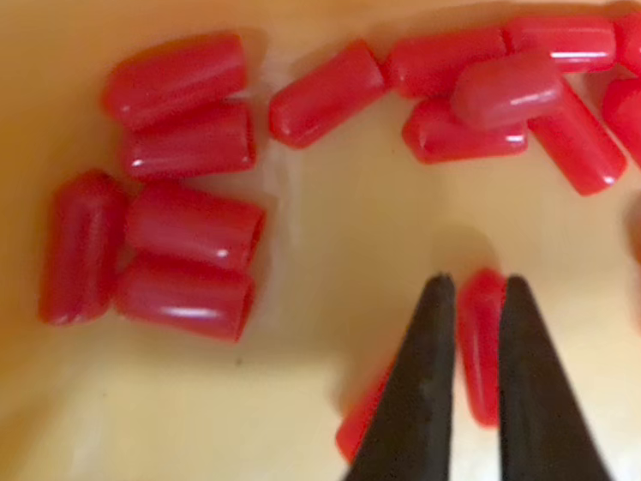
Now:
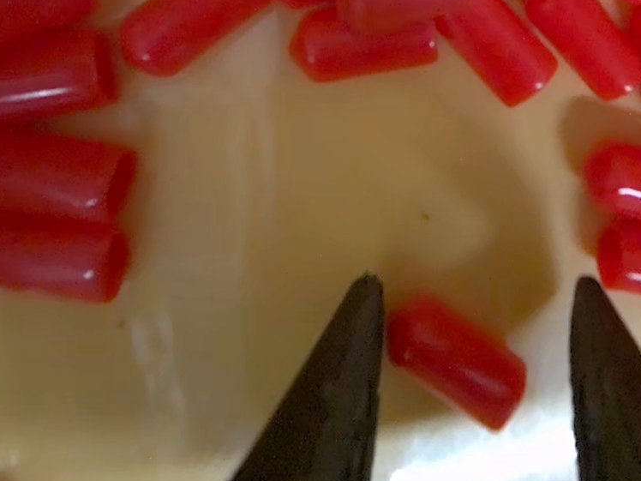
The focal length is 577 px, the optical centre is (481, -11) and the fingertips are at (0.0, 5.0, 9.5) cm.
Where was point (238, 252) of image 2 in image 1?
[342, 306]
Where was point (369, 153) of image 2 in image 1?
[460, 227]
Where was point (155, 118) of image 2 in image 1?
[287, 183]
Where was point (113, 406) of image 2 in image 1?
[225, 438]
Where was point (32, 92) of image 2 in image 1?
[194, 154]
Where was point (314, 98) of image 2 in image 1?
[420, 176]
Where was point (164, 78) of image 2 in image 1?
[298, 149]
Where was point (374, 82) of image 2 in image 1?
[470, 167]
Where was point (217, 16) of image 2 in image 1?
[346, 100]
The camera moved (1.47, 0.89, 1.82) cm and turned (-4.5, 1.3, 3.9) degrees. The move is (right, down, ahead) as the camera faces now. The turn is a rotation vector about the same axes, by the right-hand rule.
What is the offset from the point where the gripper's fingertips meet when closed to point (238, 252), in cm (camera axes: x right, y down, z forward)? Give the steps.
In image 1: (342, 306)
Lens distortion: small
Corrected for the turn = (342, 306) rotated by (4.5, -1.3, -3.9) degrees = (354, 260)
Parallax in x = 354 - 238 = 116 px
Pixels from centre = 354 - 481 = -127 px
Depth = (focal length * move right - pixels from centre * move ahead) / parallax = (577 * 1.47 - (-127) * 1.82) / 116 = (848.19 - (-231.14)) / 116 = 1079.33 / 116 = 9.3 cm
Right of the camera: about -3.9 cm
Down from the camera: about 4.0 cm
Offset = (right, down, depth) - fingertips = (-3.9, 4.0, 9.3) - (0.0, 5.0, 9.5) = (-3.9, -1.0, -0.2) cm
Between the fingers? maybe
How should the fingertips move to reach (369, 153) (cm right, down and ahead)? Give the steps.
In image 1: (460, 227)
Lens distortion: small
Corrected for the turn = (460, 227) rotated by (4.5, -1.3, -3.9) degrees = (462, 177)
Parallax in x = 462 - 369 = 93 px
Pixels from centre = 462 - 481 = -19 px
Depth = (focal length * move right - pixels from centre * move ahead) / parallax = (577 * 1.47 - (-19) * 1.82) / 93 = (848.19 - (-34.58)) / 93 = 882.77 / 93 = 9.5 cm
Right of the camera: about -1.8 cm
Down from the camera: about 2.5 cm
Offset = (right, down, depth) - fingertips = (-1.8, 2.5, 9.5) - (0.0, 5.0, 9.5) = (-1.8, -2.5, 0.0) cm
Between the fingers? no
